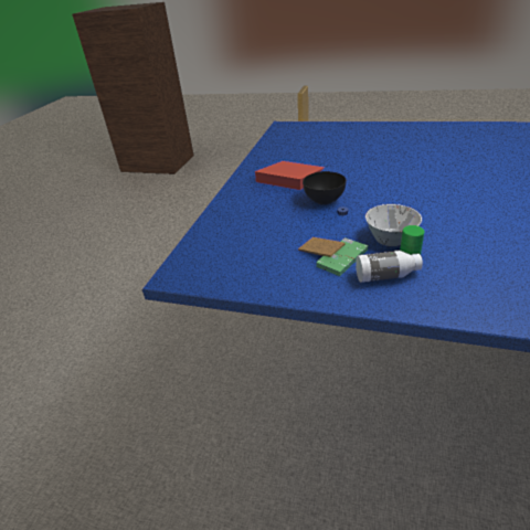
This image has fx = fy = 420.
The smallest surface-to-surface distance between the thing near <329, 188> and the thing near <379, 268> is 24.7 cm.
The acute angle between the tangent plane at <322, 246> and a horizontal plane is 10 deg.
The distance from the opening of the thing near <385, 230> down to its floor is 4.8 cm.
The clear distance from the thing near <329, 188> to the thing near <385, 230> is 11.5 cm.
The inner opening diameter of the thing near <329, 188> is 10.3 cm.
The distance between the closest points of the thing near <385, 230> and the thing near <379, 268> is 5.3 cm.
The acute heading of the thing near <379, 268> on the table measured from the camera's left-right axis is 5 deg.
